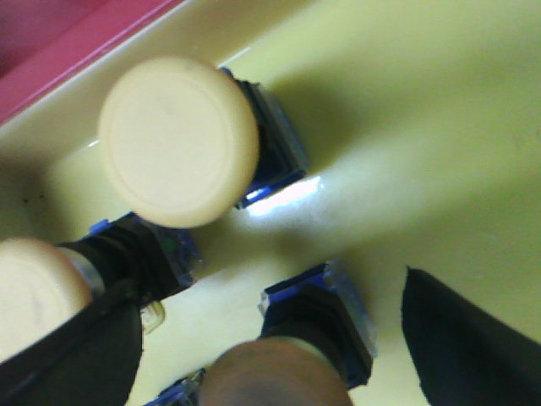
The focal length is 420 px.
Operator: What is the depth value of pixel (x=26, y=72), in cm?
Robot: 15.6
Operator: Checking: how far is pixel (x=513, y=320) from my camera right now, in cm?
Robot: 15.0
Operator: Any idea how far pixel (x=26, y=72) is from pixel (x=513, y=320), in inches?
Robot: 7.8
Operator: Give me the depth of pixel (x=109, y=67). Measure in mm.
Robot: 150
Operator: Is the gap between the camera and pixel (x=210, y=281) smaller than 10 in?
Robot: Yes.
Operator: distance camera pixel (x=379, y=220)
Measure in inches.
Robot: 6.2
